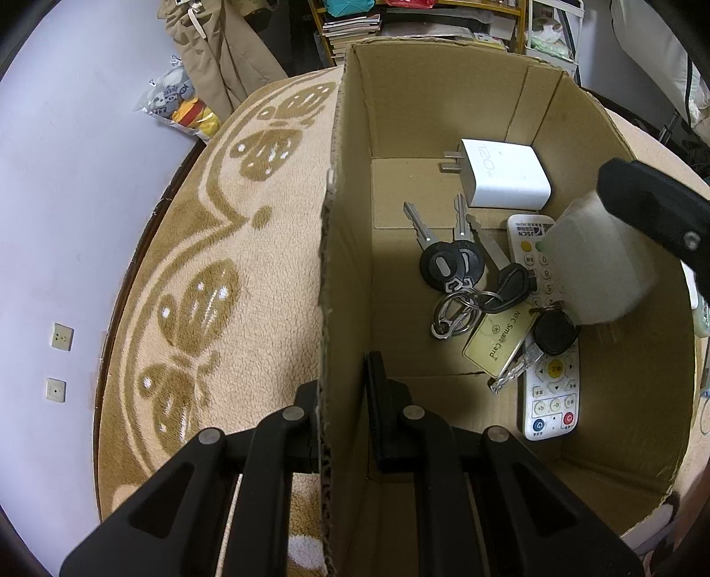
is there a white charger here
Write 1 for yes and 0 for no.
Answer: 1
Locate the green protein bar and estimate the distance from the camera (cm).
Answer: not found
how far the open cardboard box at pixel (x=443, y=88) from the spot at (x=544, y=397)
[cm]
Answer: about 19.9 centimeters
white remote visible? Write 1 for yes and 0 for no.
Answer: 1
